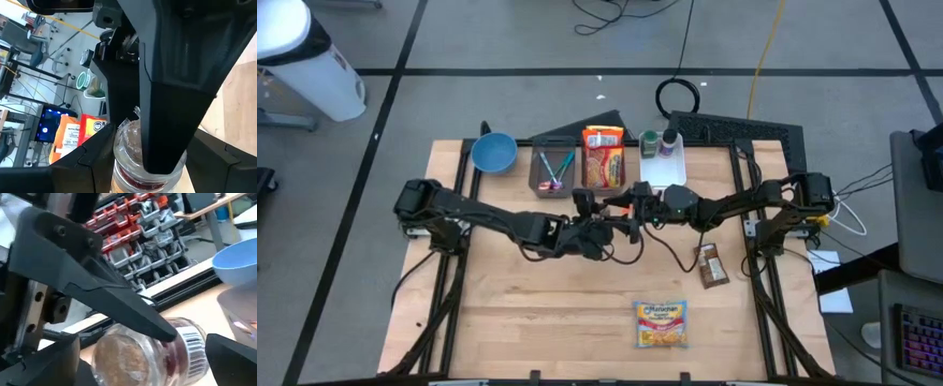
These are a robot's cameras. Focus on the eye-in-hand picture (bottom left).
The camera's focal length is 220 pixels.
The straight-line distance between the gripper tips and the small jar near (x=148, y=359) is 0.019 metres.
